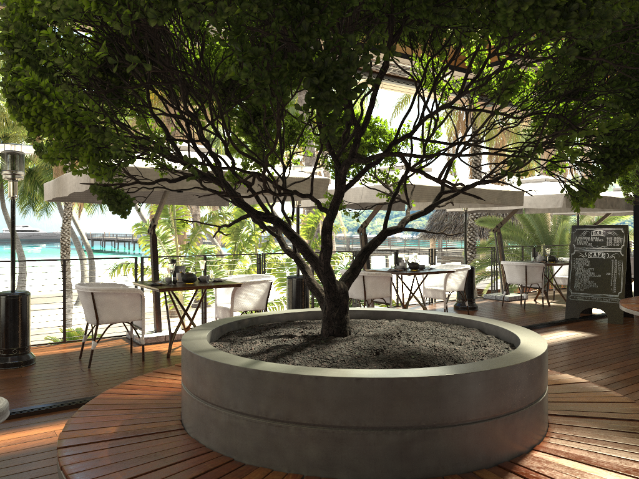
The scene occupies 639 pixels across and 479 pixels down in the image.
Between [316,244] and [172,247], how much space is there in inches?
143

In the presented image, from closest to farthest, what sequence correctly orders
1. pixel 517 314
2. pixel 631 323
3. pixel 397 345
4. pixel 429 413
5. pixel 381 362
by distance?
pixel 429 413 → pixel 381 362 → pixel 397 345 → pixel 631 323 → pixel 517 314

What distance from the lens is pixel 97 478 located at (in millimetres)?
1769

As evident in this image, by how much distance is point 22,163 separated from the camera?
5.57 meters

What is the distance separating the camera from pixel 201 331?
2.58 metres

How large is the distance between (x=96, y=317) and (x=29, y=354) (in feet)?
2.64

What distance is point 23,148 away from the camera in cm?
565

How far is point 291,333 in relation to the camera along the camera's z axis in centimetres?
260

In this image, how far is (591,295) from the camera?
26.4 feet

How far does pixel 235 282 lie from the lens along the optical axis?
6.12 meters

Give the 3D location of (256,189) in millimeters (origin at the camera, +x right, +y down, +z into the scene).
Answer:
(-606, -383, 5343)

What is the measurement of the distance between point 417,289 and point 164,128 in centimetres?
615

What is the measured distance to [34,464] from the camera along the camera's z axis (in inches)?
123

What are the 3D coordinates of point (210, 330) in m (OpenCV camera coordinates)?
(-0.51, 0.48, 2.60)

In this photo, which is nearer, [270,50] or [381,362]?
[381,362]

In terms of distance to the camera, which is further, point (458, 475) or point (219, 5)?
point (458, 475)

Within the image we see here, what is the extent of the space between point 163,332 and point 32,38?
205 inches

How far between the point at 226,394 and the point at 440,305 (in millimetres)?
8183

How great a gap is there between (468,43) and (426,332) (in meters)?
1.36

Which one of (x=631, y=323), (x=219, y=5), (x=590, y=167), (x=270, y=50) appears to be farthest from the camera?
(x=631, y=323)

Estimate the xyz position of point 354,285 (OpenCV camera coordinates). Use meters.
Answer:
(0.46, 0.75, 7.33)

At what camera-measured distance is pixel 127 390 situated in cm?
275

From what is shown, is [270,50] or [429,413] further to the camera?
[270,50]
